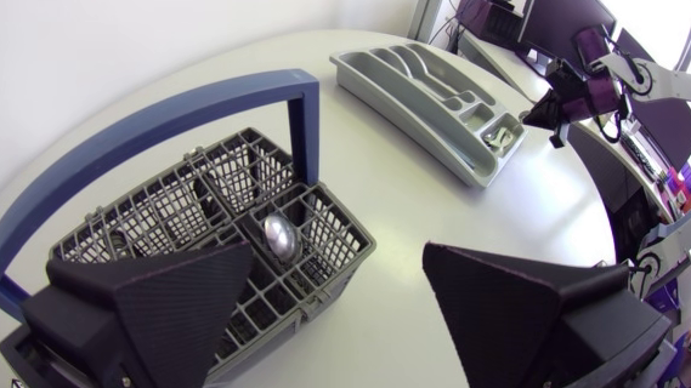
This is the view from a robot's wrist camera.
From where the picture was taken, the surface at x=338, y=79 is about 497 mm away.
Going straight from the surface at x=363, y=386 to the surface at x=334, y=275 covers 148 mm.
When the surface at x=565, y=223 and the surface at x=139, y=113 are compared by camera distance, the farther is the surface at x=565, y=223.
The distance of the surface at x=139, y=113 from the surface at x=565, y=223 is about 594 mm.
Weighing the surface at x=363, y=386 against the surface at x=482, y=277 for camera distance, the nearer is the surface at x=482, y=277.
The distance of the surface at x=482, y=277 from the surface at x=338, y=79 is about 493 mm.
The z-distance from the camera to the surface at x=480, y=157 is 422 mm.
